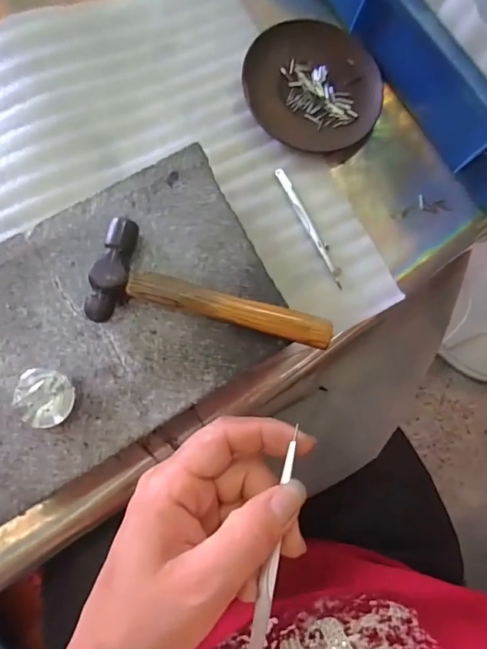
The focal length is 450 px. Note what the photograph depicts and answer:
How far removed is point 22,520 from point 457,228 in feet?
1.375

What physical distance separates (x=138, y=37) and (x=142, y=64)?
0.023m

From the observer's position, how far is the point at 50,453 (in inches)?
10.75

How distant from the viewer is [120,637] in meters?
0.175

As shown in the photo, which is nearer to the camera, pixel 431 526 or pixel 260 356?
pixel 260 356

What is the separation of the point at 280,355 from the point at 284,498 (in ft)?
0.542

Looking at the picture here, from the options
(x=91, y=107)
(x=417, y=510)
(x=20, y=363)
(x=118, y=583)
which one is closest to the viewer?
(x=118, y=583)

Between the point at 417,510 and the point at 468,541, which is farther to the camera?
the point at 468,541

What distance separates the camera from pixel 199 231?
30.0cm

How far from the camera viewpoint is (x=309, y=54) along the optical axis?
1.259 ft

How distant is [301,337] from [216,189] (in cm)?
11.7

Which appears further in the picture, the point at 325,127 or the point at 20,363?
the point at 325,127

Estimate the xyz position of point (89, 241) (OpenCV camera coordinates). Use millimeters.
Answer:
(-100, -54, 291)

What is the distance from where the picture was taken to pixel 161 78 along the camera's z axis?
0.373 metres

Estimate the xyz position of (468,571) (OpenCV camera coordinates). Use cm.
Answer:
(44.9, 49.2, 89.4)

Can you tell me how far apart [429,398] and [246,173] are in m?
0.745

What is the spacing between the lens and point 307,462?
1.325ft

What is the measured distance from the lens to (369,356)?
41.3 centimetres

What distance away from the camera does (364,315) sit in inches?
14.31

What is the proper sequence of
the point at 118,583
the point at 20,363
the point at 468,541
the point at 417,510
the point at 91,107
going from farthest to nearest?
the point at 468,541, the point at 417,510, the point at 91,107, the point at 20,363, the point at 118,583

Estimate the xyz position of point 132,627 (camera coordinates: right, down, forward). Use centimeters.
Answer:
(-4.3, 11.8, 17.5)

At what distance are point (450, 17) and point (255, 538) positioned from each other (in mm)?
357

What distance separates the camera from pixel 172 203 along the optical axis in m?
0.300
